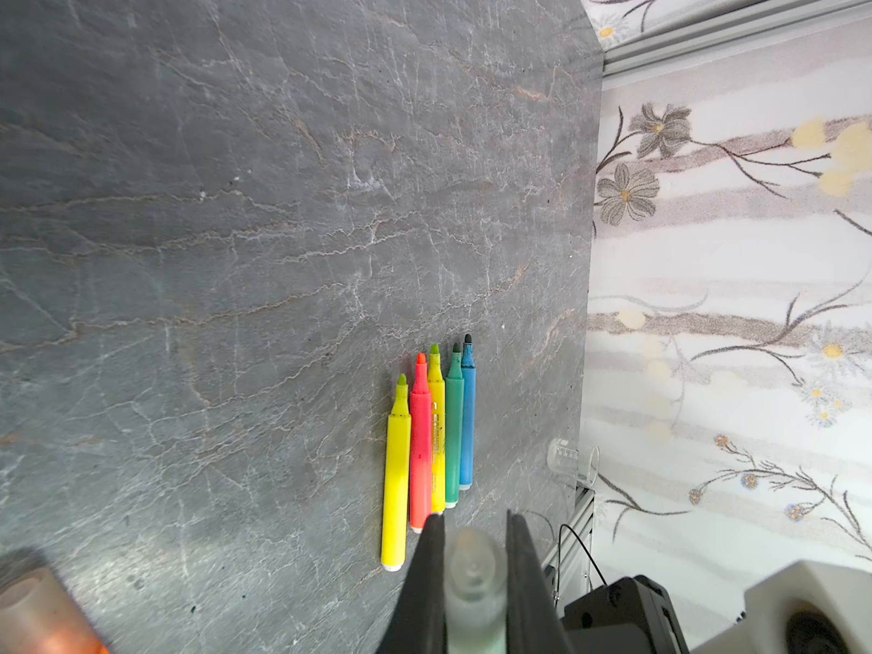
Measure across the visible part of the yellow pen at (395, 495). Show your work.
True span ~ 12.3 cm
Edge pixels: (392, 571), (401, 374)
Span in pixels = sqrt((401 - 392)**2 + (571 - 374)**2) = 197 px
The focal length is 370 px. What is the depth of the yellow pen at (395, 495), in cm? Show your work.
Depth = focal length * true span / span in pixels = 370 * 12.3 / 197 = 23.1 cm
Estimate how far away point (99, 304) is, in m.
0.13
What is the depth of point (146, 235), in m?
0.14
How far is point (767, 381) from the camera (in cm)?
54.9
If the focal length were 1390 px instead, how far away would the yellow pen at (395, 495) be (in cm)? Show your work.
Depth = focal length * true span / span in pixels = 1390 * 12.3 / 197 = 86.8 cm
